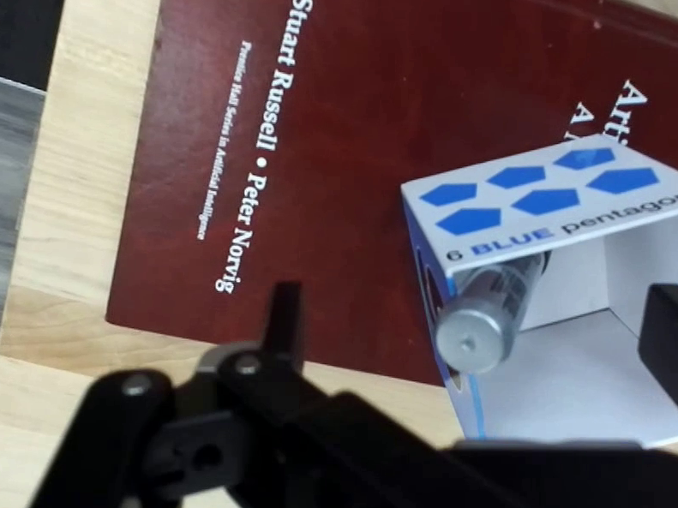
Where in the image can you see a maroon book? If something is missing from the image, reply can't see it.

(397,145)

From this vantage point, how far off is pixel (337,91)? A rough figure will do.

Approximately 10 in.

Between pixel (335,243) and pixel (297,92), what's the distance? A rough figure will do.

Approximately 3 in.

